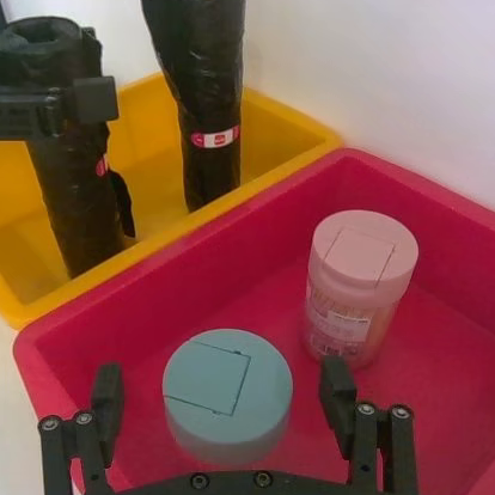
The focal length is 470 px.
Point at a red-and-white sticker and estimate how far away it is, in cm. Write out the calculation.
Pixel: (222, 138)
Opposite edges: (193, 143), (239, 134)
Size in the image = √((239 - 193)² + (143 - 134)²) = 47 px
Physical size ≈ 3.1 cm
Distance from the camera = focal length · physical size / size in the image = 470 · 3.1 / 47 = 31.0 cm
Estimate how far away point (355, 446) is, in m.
0.14
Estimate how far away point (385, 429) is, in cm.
14.6
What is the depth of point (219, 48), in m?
0.26
